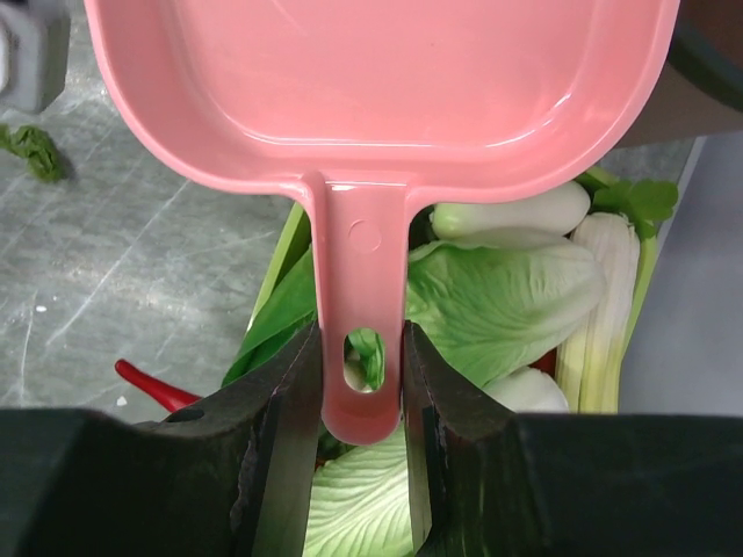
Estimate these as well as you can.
need width of the thin pink handle
(in meters) Return JSON.
Answer: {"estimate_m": 0.024}
Let me check the distance from the thin pink handle at (360,219) to the shallow pink plastic dustpan at (373,110). (in meters) Return JSON.
Answer: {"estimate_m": 0.034}
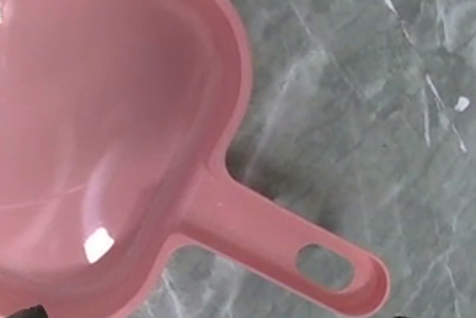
Let me check the distance from the thin pink handle at (233,221) to the dustpan at (27,127). (in meters) Return JSON.
Answer: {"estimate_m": 0.083}
